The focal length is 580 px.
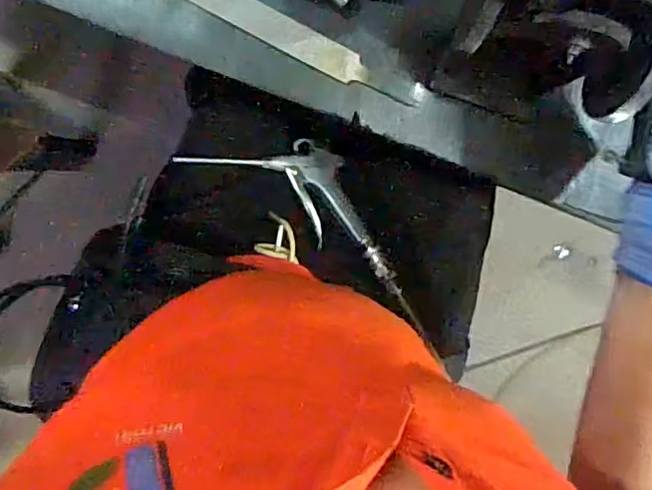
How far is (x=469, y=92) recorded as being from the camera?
1.473 ft

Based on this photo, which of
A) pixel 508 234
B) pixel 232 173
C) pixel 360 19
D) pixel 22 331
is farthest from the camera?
pixel 508 234

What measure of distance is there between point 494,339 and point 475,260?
0.814m

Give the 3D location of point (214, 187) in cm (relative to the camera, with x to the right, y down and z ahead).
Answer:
(-10.7, -5.7, 54.5)

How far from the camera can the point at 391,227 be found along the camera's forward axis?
22.66 inches

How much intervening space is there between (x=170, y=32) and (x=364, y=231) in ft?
0.863

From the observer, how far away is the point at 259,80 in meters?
0.431

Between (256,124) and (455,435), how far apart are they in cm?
37.1

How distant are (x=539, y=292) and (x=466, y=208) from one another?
0.786 m

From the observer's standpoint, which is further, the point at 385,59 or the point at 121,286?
the point at 121,286

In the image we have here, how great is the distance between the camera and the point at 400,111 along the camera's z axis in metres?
0.451

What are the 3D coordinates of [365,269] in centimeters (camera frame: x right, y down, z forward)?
(3.8, 2.2, 57.1)

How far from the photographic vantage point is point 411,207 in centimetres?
57.6

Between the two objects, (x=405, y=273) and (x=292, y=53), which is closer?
(x=292, y=53)

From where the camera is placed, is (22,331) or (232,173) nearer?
(22,331)

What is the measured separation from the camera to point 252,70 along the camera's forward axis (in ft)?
1.406

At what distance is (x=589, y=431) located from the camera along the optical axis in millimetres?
429

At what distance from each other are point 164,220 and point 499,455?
364 millimetres

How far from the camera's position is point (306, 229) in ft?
1.856

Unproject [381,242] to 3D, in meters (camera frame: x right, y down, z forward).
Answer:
(0.054, -0.005, 0.575)

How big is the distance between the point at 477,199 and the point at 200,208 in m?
0.269

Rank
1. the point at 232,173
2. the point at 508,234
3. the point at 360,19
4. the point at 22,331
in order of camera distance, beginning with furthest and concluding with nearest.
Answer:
the point at 508,234
the point at 232,173
the point at 22,331
the point at 360,19

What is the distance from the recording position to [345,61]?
1.393 ft
